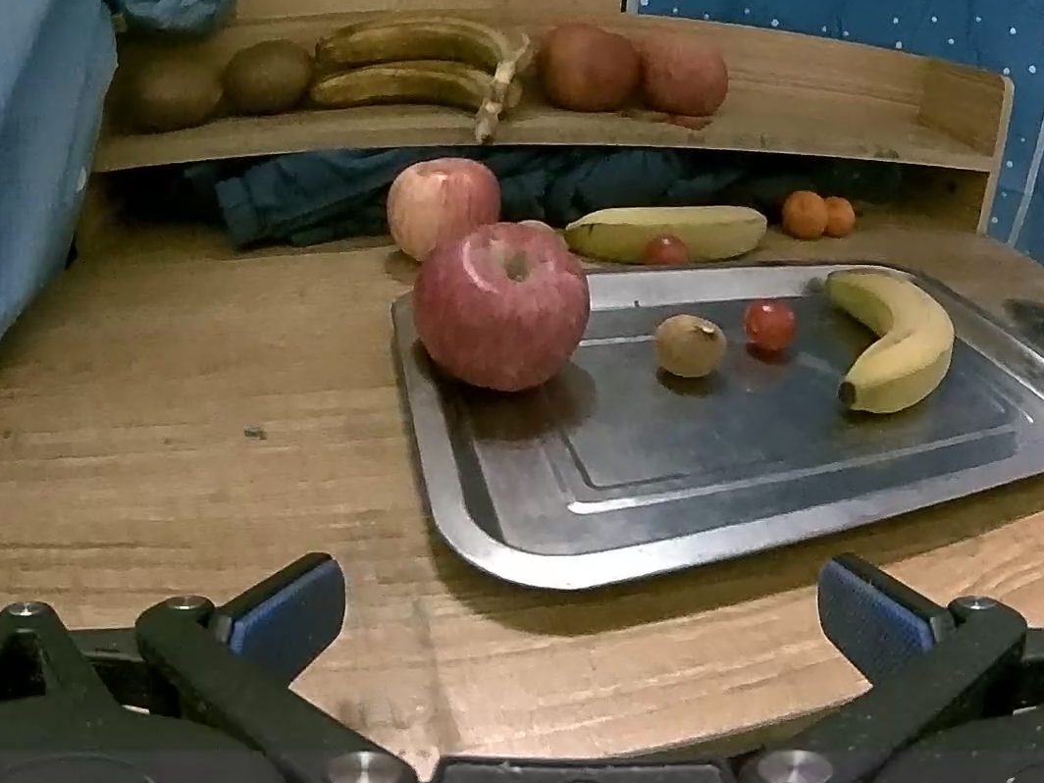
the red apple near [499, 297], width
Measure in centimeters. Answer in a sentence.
A gripper closing on the red apple near [499, 297] needs an opening of about 6 centimeters.
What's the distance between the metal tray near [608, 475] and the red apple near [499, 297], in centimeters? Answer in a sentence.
The Euclidean distance from the metal tray near [608, 475] to the red apple near [499, 297] measures 7 centimeters.
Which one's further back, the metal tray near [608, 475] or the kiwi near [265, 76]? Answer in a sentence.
Between the metal tray near [608, 475] and the kiwi near [265, 76], the one lying at greater depth is the kiwi.
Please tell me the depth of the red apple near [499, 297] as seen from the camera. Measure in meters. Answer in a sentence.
The red apple near [499, 297] is at a depth of 0.25 meters.
